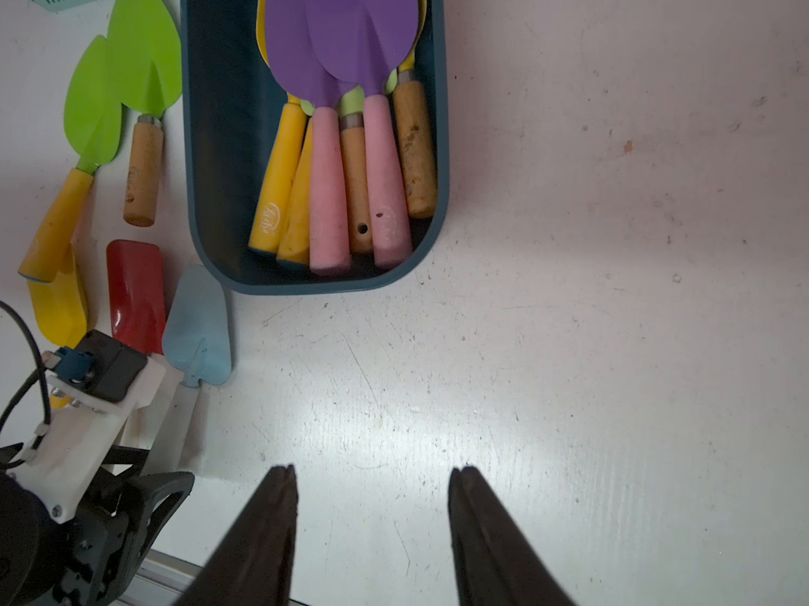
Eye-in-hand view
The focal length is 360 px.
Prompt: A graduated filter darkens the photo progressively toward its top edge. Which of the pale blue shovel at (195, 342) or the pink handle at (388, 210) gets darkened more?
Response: The pink handle.

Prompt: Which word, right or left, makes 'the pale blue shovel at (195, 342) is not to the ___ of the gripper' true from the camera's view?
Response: Right.

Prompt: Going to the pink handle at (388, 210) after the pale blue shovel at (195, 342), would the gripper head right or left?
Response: Right.

